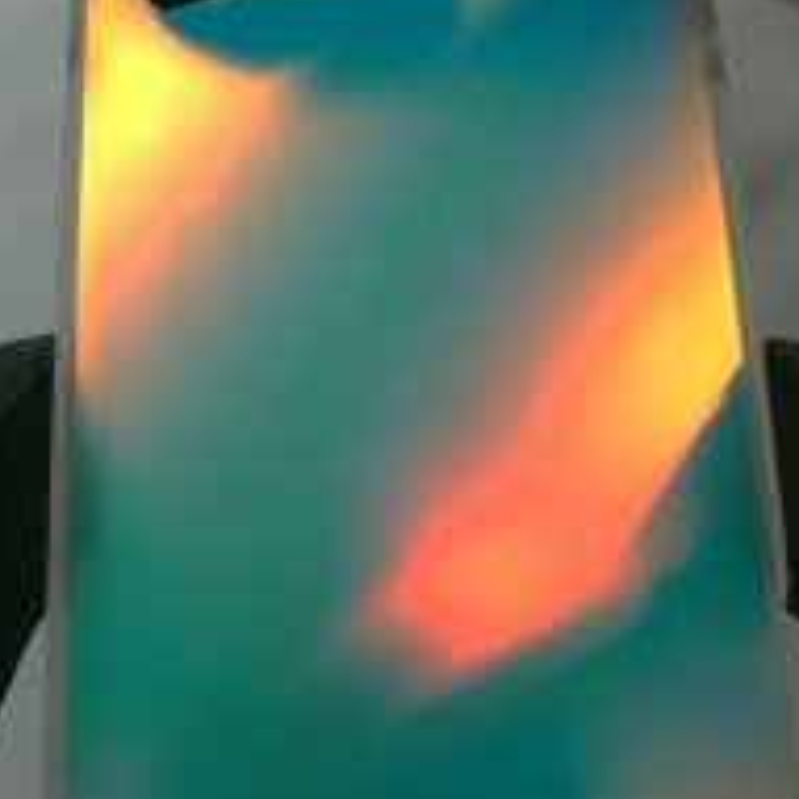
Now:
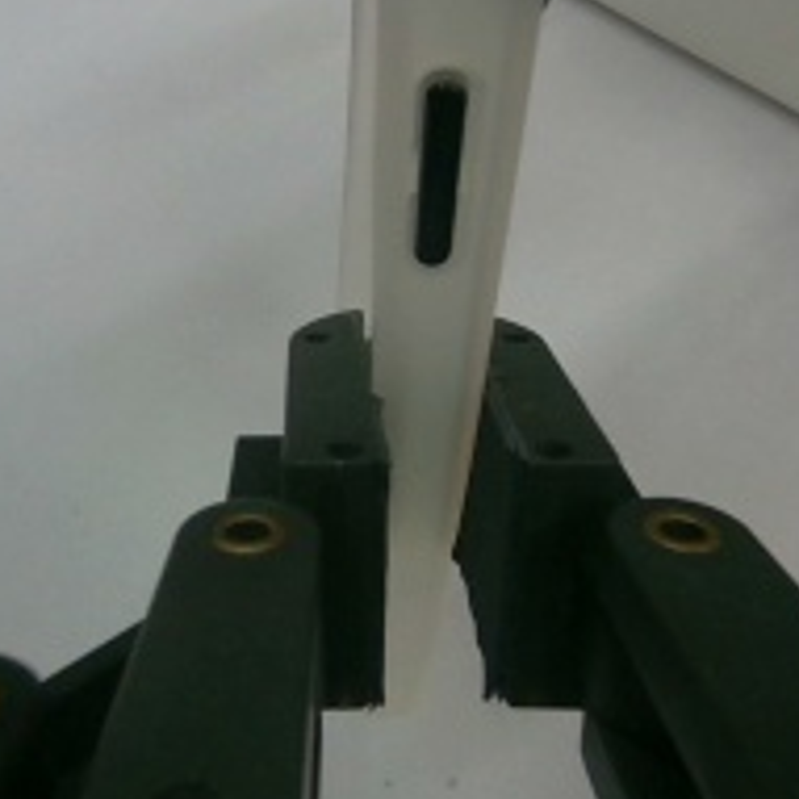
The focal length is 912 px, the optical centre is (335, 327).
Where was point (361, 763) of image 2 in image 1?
hidden
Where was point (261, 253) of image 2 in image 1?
hidden
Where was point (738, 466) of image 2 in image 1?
hidden
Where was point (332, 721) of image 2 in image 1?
hidden
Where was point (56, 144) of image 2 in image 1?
out of view
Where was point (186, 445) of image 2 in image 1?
hidden
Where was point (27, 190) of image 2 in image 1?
out of view
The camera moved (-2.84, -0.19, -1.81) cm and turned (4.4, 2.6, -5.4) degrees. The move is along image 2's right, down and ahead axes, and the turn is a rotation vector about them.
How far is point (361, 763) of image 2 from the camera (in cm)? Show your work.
Same point in image 1: hidden, so can't triangulate
Depth by eye: about 17.2 cm
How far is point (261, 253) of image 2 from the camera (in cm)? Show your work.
Same point in image 1: hidden, so can't triangulate
Depth by eye: about 24.9 cm
